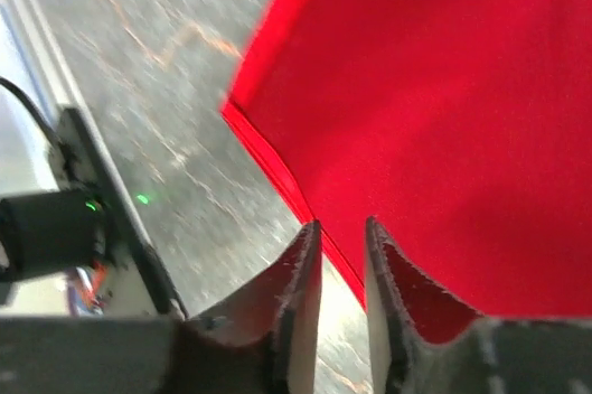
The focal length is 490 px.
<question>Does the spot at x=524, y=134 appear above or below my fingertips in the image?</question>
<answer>The spot at x=524, y=134 appears above the fingertips in the image.</answer>
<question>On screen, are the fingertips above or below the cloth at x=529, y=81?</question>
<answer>In the camera image, the fingertips are below the cloth at x=529, y=81.</answer>
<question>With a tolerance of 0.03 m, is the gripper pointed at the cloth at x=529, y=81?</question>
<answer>no</answer>
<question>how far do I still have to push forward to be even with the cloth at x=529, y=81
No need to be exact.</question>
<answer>0.04 m ahead.</answer>
